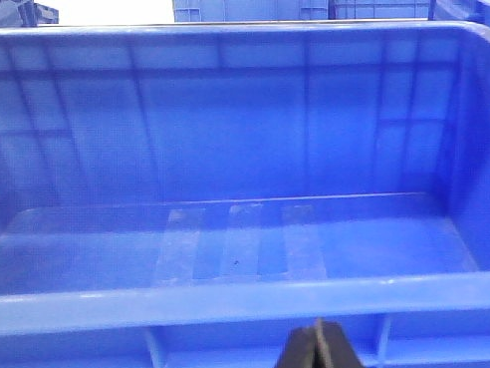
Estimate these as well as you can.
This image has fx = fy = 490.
Operator question: is the crate located at x=213, y=188 to the gripper's left in this view? Write 1 for yes and 0 for no.
1

Would the crate located at x=213, y=188 remain out ahead of the end effector after it moves 20 cm forward? Write 1 for yes and 0 for no.
1

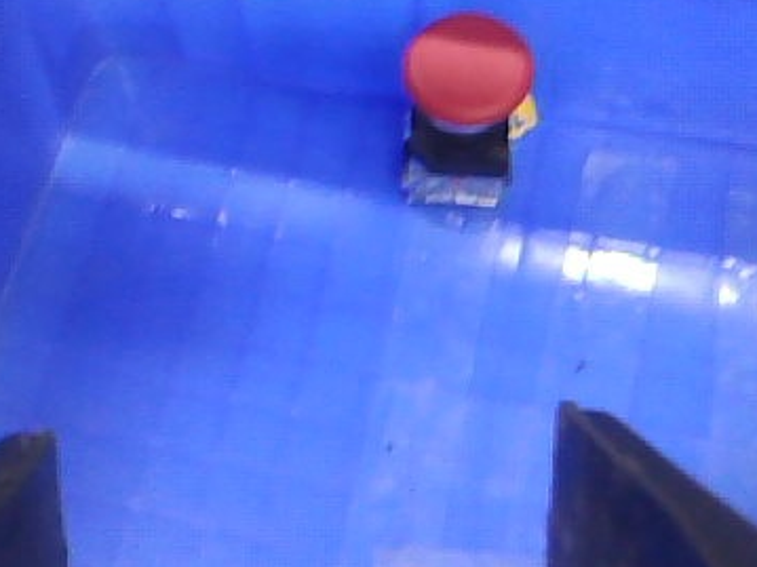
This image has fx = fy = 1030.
Operator question: is the red button to the gripper's left in this view? Write 1 for yes and 0 for no.
0

Would the red button remain out ahead of the end effector after it moves 30 cm forward? Write 1 for yes and 0 for no.
0

